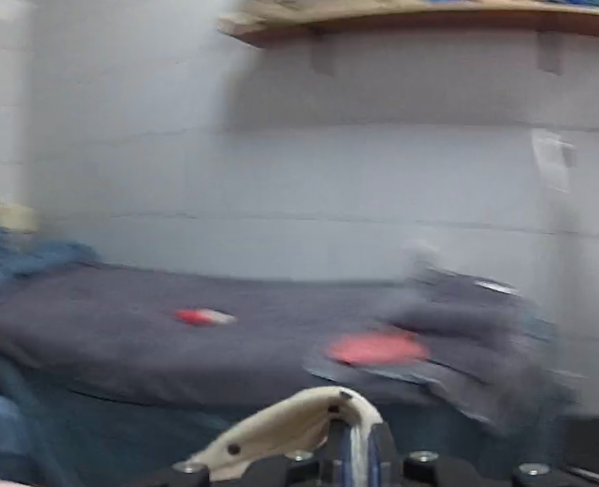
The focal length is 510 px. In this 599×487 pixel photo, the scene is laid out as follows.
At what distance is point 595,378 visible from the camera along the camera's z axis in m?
1.24

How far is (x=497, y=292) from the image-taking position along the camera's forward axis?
3.551 feet

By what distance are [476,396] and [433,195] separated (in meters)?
0.78

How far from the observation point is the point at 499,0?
3.569 ft

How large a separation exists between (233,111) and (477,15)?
2.855 ft

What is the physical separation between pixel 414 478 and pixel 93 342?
1.14 m

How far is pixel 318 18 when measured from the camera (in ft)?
4.36

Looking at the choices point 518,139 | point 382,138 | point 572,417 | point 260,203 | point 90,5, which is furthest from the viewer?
point 90,5

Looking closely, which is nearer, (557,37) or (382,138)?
(557,37)

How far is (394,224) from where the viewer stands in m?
1.48

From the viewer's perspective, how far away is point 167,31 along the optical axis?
70.12 inches

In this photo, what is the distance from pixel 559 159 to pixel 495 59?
0.33 metres

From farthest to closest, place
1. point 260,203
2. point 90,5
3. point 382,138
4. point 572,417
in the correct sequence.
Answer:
point 90,5
point 260,203
point 382,138
point 572,417

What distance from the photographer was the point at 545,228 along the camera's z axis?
1278 mm

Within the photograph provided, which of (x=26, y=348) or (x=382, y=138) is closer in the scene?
(x=26, y=348)

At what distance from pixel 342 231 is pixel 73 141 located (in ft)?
4.40

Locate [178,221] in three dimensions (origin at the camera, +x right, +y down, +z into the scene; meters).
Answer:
(-0.453, -0.088, 1.850)

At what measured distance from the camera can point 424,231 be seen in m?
1.44

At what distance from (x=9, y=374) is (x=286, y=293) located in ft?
2.69

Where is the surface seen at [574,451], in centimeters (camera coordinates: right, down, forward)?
(61.1, 45.3, 92.8)

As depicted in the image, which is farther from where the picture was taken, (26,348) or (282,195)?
(282,195)

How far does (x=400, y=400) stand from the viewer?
765 mm

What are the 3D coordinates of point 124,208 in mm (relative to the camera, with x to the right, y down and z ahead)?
(-719, -158, 1974)
